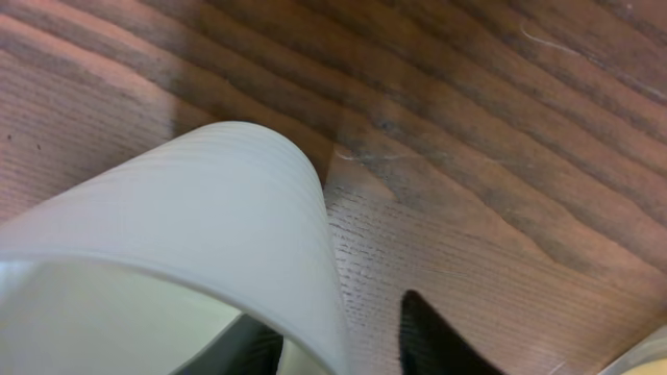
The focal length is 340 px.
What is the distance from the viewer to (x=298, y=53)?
0.104 meters

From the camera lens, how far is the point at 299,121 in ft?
0.374

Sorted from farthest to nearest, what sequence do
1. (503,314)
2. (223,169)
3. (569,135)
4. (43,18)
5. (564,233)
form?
(503,314) > (564,233) > (569,135) > (43,18) > (223,169)

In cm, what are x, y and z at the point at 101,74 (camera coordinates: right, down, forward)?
(-7.4, -3.6, 10.5)

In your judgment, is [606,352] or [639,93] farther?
[606,352]

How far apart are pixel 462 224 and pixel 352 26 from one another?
85 millimetres

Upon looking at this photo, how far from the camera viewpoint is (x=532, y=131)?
0.117 m

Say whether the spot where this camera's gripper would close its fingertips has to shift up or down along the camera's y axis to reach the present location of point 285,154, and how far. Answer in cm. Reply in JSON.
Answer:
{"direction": "up", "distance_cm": 4.4}

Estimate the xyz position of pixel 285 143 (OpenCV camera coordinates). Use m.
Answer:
(-0.017, -0.015, 0.115)

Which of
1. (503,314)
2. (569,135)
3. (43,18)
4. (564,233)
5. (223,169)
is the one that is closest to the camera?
(223,169)

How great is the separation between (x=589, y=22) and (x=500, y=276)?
0.101m

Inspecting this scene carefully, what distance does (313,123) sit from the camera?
0.114m

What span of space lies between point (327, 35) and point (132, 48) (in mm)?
59

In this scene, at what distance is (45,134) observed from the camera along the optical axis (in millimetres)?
114

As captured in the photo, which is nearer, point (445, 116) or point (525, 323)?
point (445, 116)

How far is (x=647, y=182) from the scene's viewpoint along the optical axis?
5.02 inches

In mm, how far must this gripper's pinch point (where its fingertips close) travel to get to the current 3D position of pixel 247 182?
44

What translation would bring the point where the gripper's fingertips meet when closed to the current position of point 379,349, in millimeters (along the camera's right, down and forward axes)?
(23, 48, 76)

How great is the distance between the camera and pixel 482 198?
0.130 m

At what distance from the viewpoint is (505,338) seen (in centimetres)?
16.9

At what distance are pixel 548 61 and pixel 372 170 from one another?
6.6 cm

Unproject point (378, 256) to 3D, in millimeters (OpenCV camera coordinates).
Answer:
(18, 29, 142)

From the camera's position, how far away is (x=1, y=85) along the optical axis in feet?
0.350

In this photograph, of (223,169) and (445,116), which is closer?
(223,169)

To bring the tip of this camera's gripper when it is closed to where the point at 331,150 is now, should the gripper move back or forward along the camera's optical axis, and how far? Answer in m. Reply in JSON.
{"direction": "forward", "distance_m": 0.024}

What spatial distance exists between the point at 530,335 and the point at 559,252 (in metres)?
0.054
